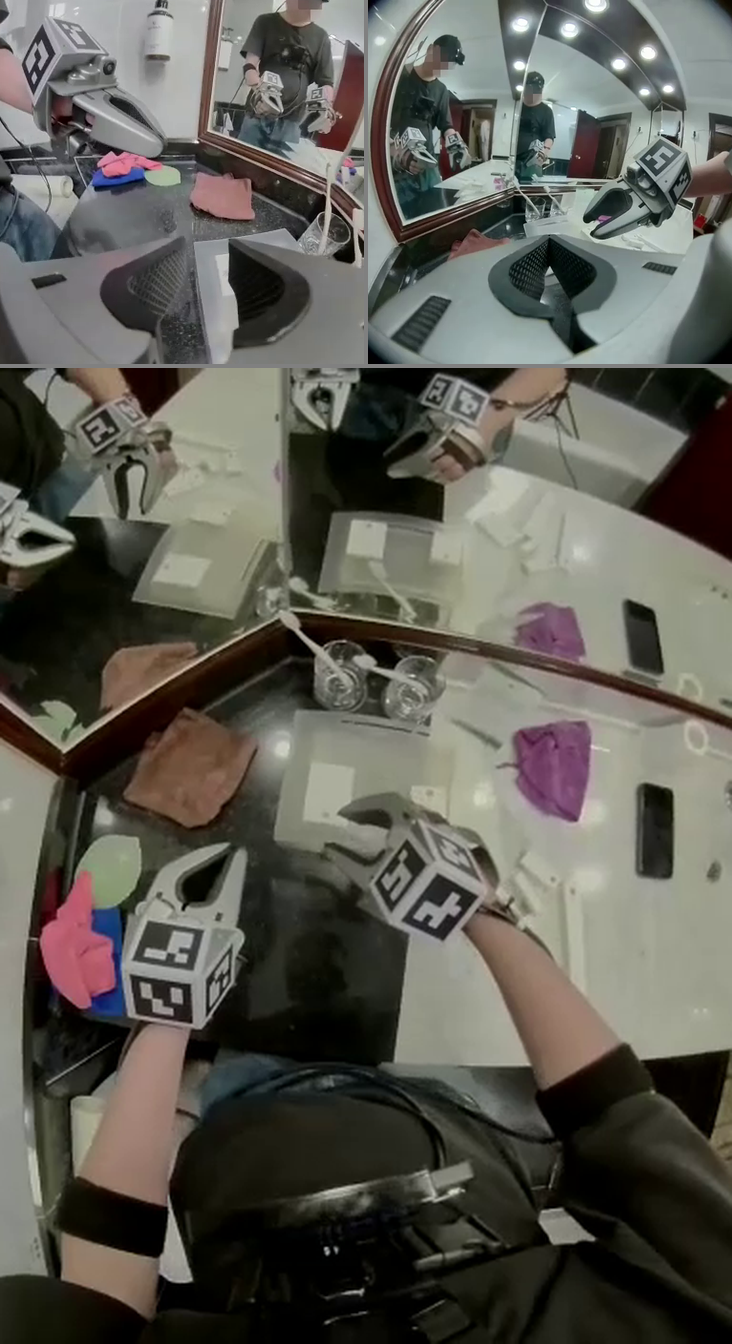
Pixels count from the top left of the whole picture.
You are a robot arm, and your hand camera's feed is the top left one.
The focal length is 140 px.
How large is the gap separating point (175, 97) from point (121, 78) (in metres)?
0.160

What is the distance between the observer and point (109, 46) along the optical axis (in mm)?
272

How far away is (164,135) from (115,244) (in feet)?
0.819

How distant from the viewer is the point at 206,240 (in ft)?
0.950

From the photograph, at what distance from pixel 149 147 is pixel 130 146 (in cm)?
1.9

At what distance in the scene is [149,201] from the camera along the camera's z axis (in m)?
0.380

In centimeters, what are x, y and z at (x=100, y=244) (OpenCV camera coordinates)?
(-17.1, 13.2, 28.2)

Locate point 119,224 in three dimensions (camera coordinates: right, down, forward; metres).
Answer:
(-0.142, 0.096, 0.324)

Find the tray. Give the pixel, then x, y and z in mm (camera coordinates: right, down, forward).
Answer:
[210, 266], at (40, 132, 209)

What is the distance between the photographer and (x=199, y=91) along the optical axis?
358mm

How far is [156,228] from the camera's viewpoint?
0.315 m

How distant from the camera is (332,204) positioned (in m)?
0.202

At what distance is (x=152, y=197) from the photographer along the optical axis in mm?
390

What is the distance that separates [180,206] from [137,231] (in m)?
0.116

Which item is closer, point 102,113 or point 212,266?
point 102,113

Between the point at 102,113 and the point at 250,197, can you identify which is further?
the point at 250,197

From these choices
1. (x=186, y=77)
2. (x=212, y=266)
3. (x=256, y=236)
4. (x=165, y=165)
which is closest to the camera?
(x=212, y=266)

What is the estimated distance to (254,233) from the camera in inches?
11.42
